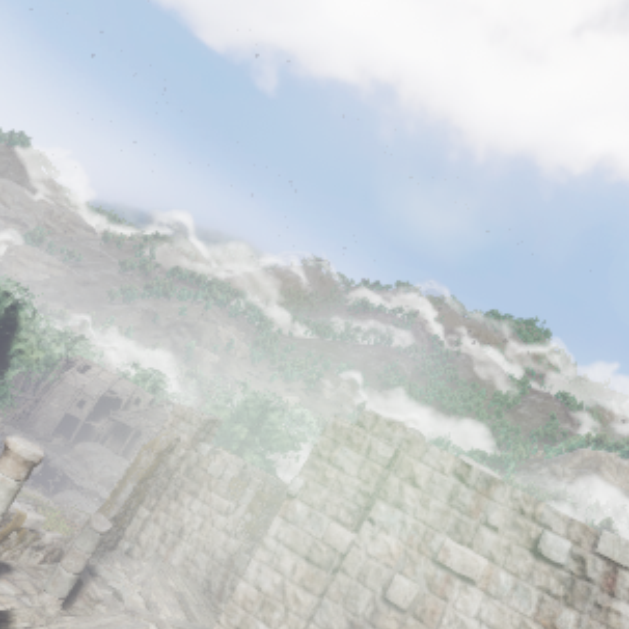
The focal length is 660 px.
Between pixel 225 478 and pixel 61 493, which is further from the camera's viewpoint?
pixel 61 493

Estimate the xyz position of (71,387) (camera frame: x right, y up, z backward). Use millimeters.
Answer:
(-27134, -8278, -83564)

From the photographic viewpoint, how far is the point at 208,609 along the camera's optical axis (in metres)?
21.1

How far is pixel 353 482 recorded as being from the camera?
11016mm

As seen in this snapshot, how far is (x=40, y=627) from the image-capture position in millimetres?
15435

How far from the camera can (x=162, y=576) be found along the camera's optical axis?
2177 centimetres

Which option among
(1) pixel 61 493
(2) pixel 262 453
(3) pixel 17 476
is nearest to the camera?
(3) pixel 17 476

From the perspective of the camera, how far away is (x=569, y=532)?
995 cm

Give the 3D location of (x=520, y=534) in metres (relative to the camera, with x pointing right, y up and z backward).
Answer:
(3.28, -3.44, -10.19)

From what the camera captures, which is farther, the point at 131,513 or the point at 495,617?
the point at 131,513

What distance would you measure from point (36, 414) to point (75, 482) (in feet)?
60.0

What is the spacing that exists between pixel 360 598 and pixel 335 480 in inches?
71.6

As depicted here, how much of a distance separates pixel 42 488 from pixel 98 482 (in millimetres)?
8855

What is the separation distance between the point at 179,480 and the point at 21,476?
44.6ft

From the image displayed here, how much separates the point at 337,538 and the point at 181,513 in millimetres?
13455

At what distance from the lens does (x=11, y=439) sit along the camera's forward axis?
33.9 feet

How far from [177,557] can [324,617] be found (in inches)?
507

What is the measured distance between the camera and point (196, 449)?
78.1ft

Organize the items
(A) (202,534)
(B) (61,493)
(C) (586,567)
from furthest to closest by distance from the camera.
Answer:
(B) (61,493), (A) (202,534), (C) (586,567)

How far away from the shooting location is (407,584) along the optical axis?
34.1ft

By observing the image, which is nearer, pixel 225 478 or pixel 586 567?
pixel 586 567

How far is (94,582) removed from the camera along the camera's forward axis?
19641mm

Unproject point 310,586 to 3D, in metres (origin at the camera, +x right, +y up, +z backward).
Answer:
(0.06, -4.20, -10.70)
